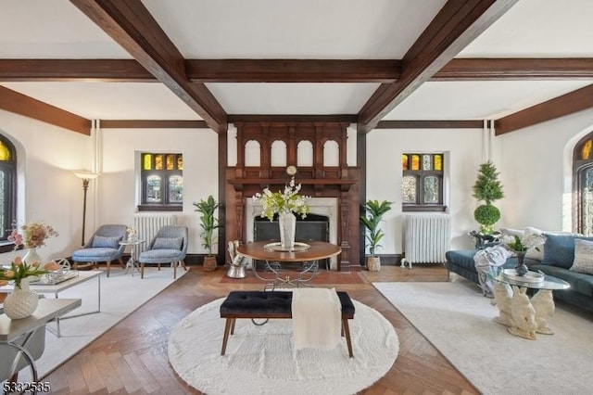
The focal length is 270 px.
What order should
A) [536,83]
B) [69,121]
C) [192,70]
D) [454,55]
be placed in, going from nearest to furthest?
[454,55]
[192,70]
[536,83]
[69,121]

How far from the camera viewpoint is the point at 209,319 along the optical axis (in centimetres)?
292

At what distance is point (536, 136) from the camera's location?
4598 millimetres

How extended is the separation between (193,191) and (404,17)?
4.53 m

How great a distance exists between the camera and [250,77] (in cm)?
294

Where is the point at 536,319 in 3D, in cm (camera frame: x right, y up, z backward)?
(243, -124, -270)

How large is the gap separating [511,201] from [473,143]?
4.34ft

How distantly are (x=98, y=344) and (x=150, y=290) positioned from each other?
146cm

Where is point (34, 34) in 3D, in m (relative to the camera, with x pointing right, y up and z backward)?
(-2.41, 1.50, -2.46)

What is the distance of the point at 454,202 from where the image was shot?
5.35 meters

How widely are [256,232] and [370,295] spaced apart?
2374mm

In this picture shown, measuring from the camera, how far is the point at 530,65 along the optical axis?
2.88 metres

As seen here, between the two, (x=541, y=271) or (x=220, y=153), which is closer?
(x=541, y=271)

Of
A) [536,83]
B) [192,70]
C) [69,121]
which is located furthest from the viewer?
[69,121]

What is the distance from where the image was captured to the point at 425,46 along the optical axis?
245 centimetres

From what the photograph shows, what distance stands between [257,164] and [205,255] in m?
2.10

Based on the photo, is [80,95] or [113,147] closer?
[80,95]

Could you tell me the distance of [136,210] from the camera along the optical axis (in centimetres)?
541

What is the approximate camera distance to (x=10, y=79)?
9.93ft

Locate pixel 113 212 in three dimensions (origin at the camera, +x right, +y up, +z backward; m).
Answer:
(-3.68, -0.31, -5.36)

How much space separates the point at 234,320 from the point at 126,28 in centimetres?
259

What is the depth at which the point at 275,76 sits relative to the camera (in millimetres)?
2920

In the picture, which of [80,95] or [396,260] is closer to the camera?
[80,95]
